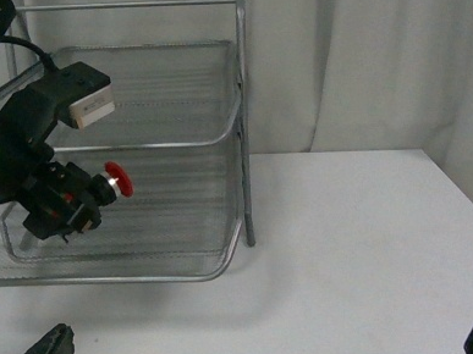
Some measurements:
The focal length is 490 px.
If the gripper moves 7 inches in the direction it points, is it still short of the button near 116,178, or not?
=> yes
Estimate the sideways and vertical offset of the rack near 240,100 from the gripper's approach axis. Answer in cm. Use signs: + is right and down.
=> [1.8, 7.5]
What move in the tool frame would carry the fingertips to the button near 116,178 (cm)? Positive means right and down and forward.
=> [-9.1, 11.0, 30.0]
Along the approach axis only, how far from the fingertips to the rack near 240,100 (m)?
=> 0.409
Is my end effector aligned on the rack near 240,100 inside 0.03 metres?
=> no
